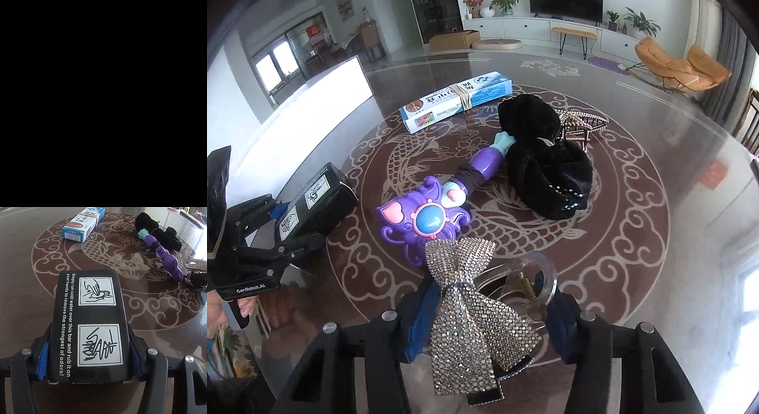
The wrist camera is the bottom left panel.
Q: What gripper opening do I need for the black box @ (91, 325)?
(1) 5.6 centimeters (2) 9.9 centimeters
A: (1) 5.6 centimeters
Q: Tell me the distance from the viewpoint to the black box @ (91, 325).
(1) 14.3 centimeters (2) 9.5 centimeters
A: (2) 9.5 centimeters
